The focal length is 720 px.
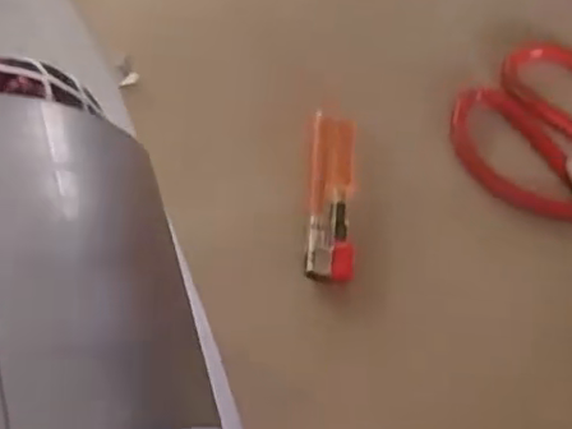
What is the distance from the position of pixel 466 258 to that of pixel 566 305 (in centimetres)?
4.7

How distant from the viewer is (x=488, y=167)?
0.36 metres

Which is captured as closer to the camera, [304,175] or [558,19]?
[304,175]

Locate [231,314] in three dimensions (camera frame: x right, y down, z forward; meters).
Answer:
(-0.025, 0.046, 0.330)

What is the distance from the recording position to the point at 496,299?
1.063 ft

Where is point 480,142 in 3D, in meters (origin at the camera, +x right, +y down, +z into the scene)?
(0.097, -0.036, 0.361)

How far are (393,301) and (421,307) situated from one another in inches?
0.50

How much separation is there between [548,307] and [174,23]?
0.23m

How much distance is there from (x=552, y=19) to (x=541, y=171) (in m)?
0.10

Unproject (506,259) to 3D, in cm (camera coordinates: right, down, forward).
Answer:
(10.1, 2.1, 33.4)

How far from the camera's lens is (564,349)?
31.1 cm

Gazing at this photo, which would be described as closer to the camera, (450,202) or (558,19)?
(450,202)

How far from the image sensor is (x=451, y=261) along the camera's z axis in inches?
13.17

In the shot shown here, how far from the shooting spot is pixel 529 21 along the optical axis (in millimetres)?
390

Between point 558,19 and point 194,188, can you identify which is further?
point 558,19

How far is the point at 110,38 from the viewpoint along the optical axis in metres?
0.37

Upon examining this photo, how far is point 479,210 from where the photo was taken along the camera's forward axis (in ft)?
1.14

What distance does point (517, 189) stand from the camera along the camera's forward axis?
35.1cm

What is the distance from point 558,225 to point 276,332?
142 mm

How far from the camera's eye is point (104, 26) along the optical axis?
14.68 inches
